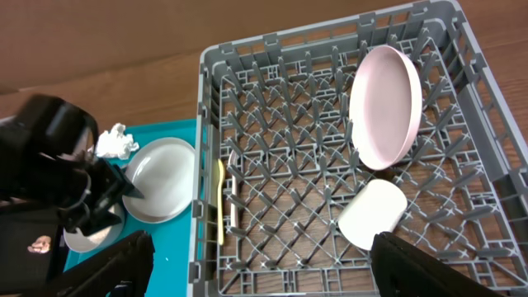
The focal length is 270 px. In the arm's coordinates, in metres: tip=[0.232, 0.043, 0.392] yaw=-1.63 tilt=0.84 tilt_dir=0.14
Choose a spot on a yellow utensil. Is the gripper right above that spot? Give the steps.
Yellow utensil: pixel (220, 164)
Where the gripper would land: (312, 254)
Gap right in the image ≈ -0.164 m
Gap up in the image ≈ 0.162 m
Image right, in the arm's axes = (cos(yaw), sin(yaw)) = (cos(-1.63), sin(-1.63)) = (-0.059, -0.998)
Image up, in the arm's axes = (-sin(yaw), cos(yaw)) = (0.998, -0.059)
Move = gap right × image right + gap up × image up = -0.164 × (-0.059, -0.998) + 0.162 × (0.998, -0.059) = (0.171, 0.154) m
Goal = tip + move = (0.232, 0.043) + (0.171, 0.154) = (0.403, 0.197) m
Length of the move = √(0.171² + 0.154²) = 0.230 m
Lined up (within 0.02 m)? 0.230 ≥ 0.02, so no
